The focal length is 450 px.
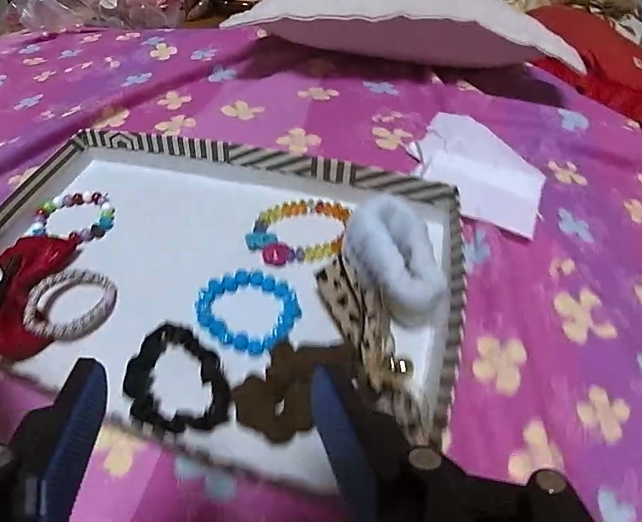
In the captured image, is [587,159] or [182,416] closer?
[182,416]

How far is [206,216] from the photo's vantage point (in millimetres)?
334

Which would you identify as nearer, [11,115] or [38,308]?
[38,308]

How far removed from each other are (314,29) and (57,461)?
1.625 feet

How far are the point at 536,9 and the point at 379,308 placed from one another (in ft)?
2.569

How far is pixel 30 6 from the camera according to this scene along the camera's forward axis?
0.652 m

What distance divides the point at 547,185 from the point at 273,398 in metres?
0.337

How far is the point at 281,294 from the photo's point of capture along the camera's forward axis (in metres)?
0.284

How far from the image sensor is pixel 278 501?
7.86 inches

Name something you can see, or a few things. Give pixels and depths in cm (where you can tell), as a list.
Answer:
- tray (450, 317): 25.8 cm
- bed (631, 339)
- black scrunchie (180, 387): 23.4 cm
- white fluffy band (399, 262)
- blue bead bracelet (249, 311)

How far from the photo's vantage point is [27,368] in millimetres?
229

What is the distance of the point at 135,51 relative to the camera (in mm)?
584

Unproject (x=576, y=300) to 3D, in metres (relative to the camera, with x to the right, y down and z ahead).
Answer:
(0.193, 0.028, 0.295)

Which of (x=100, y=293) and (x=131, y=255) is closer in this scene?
(x=100, y=293)

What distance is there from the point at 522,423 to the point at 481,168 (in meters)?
0.217

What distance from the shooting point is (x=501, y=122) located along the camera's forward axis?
1.480 ft

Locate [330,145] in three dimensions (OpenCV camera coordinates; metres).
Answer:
(0.011, -0.107, 0.415)

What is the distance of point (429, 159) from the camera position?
0.390 meters
